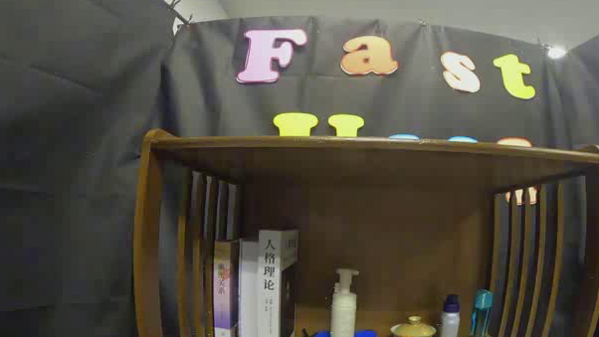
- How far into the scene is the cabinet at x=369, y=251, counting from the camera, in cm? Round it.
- about 62 cm
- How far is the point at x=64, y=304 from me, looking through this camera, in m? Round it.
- about 0.67 m
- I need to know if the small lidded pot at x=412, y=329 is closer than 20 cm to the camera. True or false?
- false
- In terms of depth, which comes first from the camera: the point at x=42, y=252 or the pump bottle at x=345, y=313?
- the pump bottle at x=345, y=313
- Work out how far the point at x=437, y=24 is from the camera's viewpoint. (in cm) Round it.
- about 127 cm
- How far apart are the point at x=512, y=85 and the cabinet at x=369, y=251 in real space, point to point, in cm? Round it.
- about 114 cm
